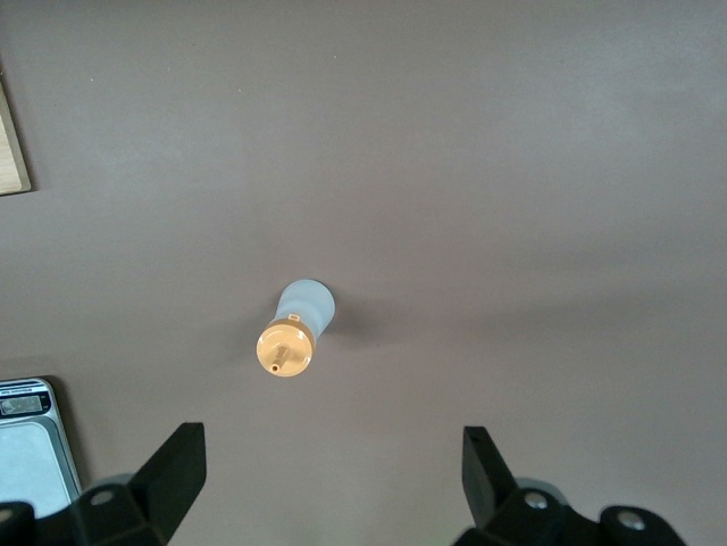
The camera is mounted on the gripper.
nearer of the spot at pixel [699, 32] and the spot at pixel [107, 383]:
spot at pixel [699, 32]
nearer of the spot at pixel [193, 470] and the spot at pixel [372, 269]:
spot at pixel [193, 470]
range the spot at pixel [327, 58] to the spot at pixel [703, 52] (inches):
17.1
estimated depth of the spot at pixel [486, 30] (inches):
19.7
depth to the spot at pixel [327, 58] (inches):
20.1
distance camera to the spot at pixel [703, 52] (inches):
19.9
